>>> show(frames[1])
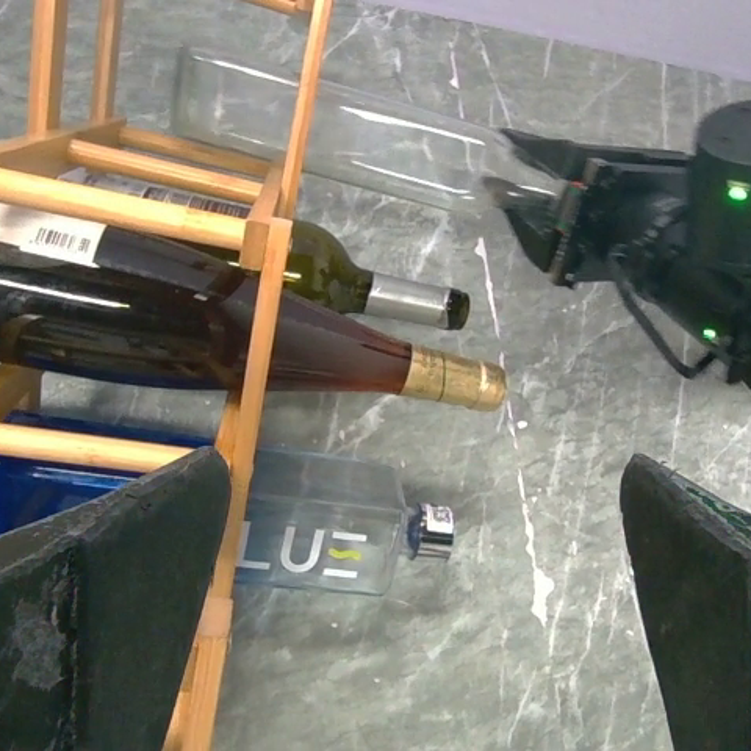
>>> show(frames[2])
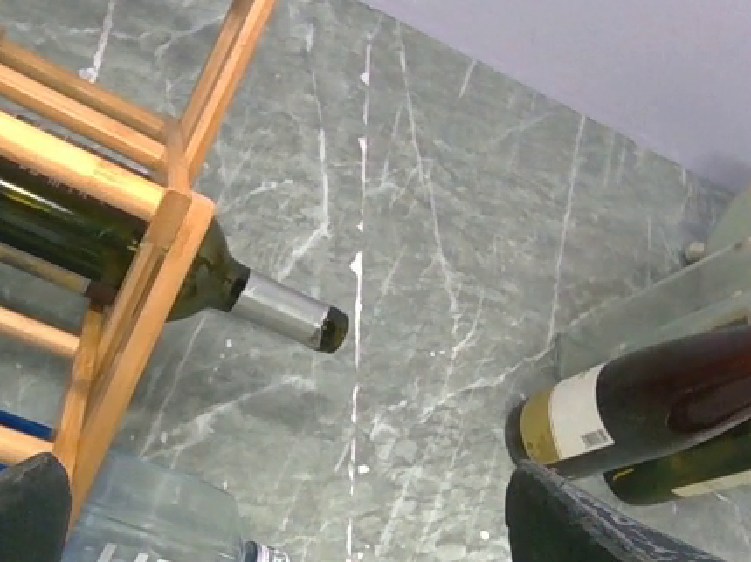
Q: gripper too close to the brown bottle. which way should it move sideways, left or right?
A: left
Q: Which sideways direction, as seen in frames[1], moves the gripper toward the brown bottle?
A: left
